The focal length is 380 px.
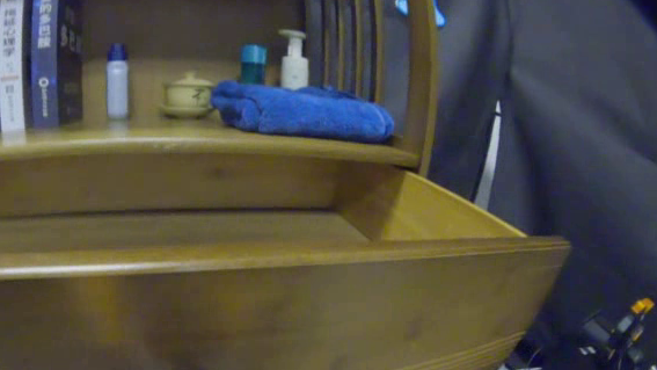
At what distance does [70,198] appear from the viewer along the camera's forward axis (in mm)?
364

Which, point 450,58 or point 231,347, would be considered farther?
point 450,58

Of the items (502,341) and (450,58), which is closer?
(502,341)

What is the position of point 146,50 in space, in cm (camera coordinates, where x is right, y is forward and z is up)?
(-27.7, 56.5, 28.1)

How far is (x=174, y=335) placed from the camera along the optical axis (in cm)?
12.6

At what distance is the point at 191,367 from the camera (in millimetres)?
135

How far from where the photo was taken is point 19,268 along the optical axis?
0.09 metres

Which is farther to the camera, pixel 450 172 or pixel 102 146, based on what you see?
pixel 450 172

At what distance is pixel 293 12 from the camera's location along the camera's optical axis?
66.1 cm

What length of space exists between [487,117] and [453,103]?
0.17 m

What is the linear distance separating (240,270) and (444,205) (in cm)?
26.5

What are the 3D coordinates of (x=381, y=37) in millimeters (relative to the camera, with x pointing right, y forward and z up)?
(87, 466, 222)

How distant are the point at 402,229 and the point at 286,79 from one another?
1.145 ft

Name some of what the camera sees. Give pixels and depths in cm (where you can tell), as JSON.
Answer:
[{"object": "drawer", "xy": [134, 326]}, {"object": "teal-capped bottle", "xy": [254, 63], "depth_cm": 56.8}, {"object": "small white bottle", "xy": [116, 79], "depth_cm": 47.1}, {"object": "folded blue towel", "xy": [303, 111], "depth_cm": 38.3}, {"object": "countertop", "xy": [158, 143], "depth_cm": 29.3}, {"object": "saucer", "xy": [187, 95], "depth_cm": 51.1}]

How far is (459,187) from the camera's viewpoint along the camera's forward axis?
112.9 centimetres

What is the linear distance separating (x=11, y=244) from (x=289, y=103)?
0.33 meters

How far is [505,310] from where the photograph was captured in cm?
24.4

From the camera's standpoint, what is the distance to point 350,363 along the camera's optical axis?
18.1 cm
